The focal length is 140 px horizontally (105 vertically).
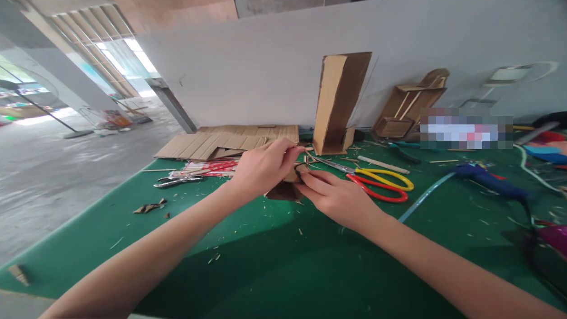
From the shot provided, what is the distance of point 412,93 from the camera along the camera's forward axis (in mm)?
389

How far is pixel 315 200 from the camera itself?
0.654 feet

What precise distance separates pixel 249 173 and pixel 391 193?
30.3 cm

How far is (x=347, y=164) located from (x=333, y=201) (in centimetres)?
24.8

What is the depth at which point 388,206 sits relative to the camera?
284 mm

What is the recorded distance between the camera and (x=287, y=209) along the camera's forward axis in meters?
0.29

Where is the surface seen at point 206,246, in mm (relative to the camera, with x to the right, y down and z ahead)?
(-133, 197, 239)

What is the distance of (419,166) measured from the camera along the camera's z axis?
1.230 ft

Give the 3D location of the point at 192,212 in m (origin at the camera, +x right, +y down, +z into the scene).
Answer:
(-0.117, 0.092, 0.180)

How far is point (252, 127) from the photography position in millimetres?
579

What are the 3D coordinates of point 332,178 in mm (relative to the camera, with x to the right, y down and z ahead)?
(72, 36, 208)

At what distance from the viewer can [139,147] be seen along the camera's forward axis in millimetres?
1964

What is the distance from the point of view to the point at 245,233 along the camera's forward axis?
25.5cm

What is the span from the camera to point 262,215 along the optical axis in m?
0.28

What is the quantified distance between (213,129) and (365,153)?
1.878 ft

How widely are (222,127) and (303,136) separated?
0.34 meters

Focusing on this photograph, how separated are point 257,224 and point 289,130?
0.41m
